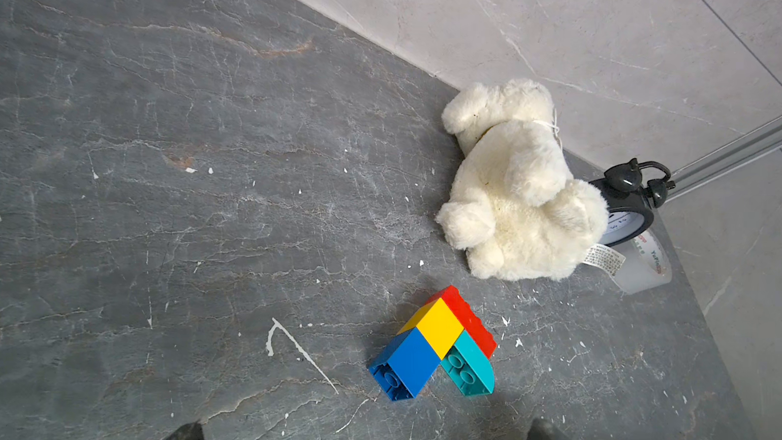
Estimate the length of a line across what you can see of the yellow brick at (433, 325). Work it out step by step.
True size ≈ 3.8 cm
Edges: (416, 312), (454, 342)
Apparent size = √((454 - 416)² + (342 - 312)²) = 48 px
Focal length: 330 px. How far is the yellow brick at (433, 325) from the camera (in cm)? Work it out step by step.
Depth = focal length × true size / apparent size = 330 × 3.8 / 48 = 26.1 cm
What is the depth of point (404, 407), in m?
0.262
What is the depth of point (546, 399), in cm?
33.5
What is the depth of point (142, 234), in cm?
22.5
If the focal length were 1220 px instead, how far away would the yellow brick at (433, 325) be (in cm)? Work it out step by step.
Depth = focal length × true size / apparent size = 1220 × 3.8 / 48 = 96.6 cm
